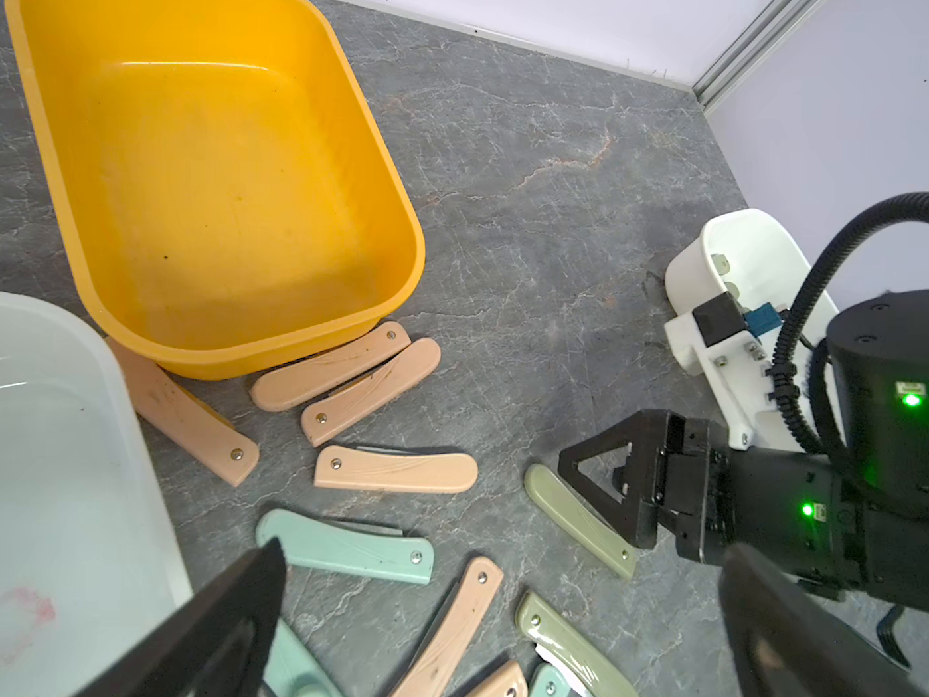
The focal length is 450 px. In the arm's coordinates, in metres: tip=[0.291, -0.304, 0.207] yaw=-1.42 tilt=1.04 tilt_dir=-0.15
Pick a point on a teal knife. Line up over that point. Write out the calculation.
Teal knife: at (356, 549)
Spot straight below the gripper: (335, 580)
Offset right in the image ~ 0.007 m
Offset up in the image ~ 0.014 m
Image right, in the arm's axes = (cos(yaw), sin(yaw)) = (cos(-1.42), sin(-1.42)) = (0.150, -0.989)
Image up, in the arm's axes = (-sin(yaw), cos(yaw)) = (0.989, 0.150)
Move = offset right * image right + offset up * image up = 0.007 * (0.150, -0.989) + 0.014 * (0.989, 0.150) = (0.015, -0.005) m
Goal = tip + move = (0.291, -0.304) + (0.015, -0.005) = (0.306, -0.309) m
Distance to move = sqrt(0.015**2 + (-0.005)**2) = 0.016 m
Already lined up (within 0.02 m)? 0.016 < 0.02, so yes
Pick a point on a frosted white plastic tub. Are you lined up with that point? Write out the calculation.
Frosted white plastic tub: at (14, 571)
Spot straight below the gripper: (335, 580)
Offset right in the image ~ -0.137 m
Offset up in the image ~ 0.004 m
Image right, in the arm's axes = (cos(yaw), sin(yaw)) = (cos(-1.42), sin(-1.42)) = (0.150, -0.989)
Image up, in the arm's axes = (-sin(yaw), cos(yaw)) = (0.989, 0.150)
Move = offset right * image right + offset up * image up = -0.137 * (0.150, -0.989) + 0.004 * (0.989, 0.150) = (-0.017, 0.136) m
Goal = tip + move = (0.291, -0.304) + (-0.017, 0.136) = (0.274, -0.168) m
Distance to move = sqrt((-0.017)**2 + 0.136**2) = 0.137 m
Lined up (within 0.02 m)? 0.137 >= 0.02, so no
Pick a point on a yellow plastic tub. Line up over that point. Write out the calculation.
Yellow plastic tub: at (245, 238)
Spot straight below the gripper: (335, 580)
Offset right in the image ~ -0.086 m
Offset up in the image ~ 0.183 m
Image right, in the arm's axes = (cos(yaw), sin(yaw)) = (cos(-1.42), sin(-1.42)) = (0.150, -0.989)
Image up, in the arm's axes = (-sin(yaw), cos(yaw)) = (0.989, 0.150)
Move = offset right * image right + offset up * image up = -0.086 * (0.150, -0.989) + 0.183 * (0.989, 0.150) = (0.168, 0.113) m
Goal = tip + move = (0.291, -0.304) + (0.168, 0.113) = (0.459, -0.191) m
Distance to move = sqrt(0.168**2 + 0.113**2) = 0.202 m
Already lined up (within 0.02 m)? 0.202 >= 0.02, so no
